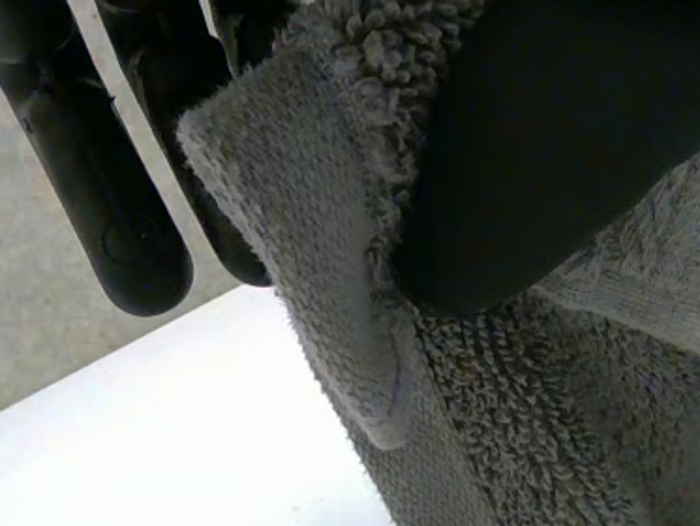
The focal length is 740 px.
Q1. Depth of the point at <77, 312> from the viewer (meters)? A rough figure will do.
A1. 0.66 m.

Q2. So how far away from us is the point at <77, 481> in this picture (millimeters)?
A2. 444 mm.

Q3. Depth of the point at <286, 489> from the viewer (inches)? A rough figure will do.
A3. 13 in.

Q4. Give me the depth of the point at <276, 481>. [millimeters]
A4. 344 mm.

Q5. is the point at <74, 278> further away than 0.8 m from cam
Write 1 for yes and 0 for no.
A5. 0

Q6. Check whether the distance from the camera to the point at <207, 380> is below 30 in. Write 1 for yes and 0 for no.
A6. 1

